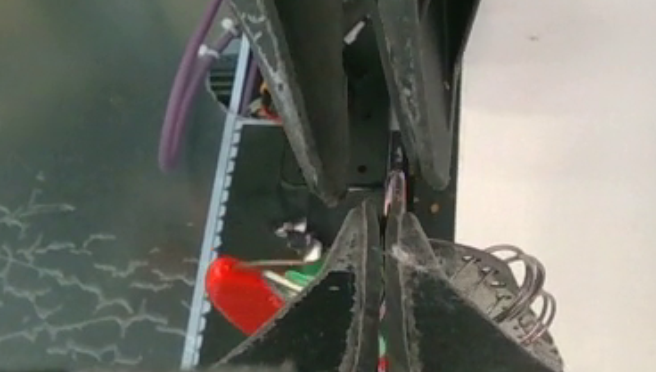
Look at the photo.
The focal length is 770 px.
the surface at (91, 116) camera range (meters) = 0.580
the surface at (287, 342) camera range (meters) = 0.086
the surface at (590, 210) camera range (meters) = 0.471
